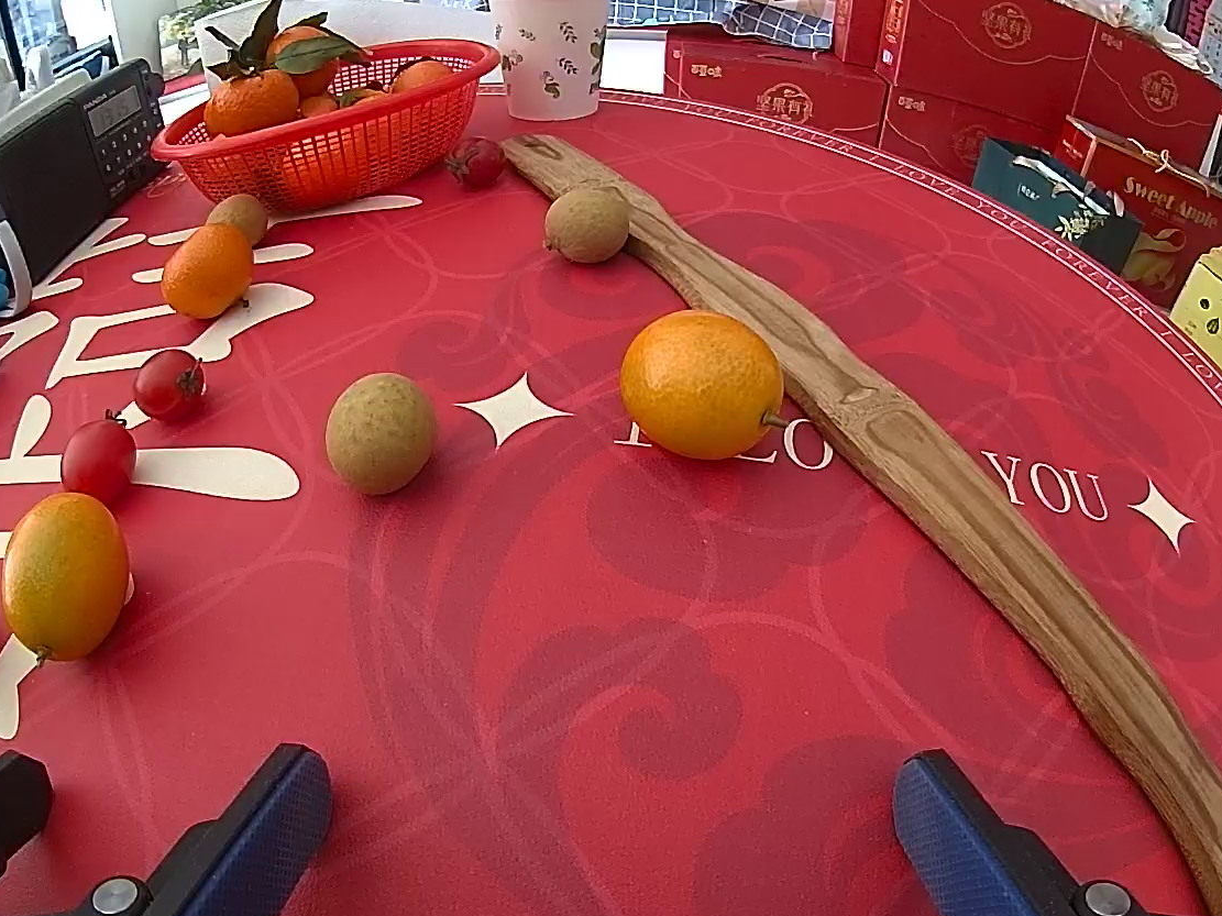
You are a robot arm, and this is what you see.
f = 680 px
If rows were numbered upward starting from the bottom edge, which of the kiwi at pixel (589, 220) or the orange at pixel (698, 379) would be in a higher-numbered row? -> The kiwi
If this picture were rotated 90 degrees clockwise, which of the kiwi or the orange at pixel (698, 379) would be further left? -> The orange
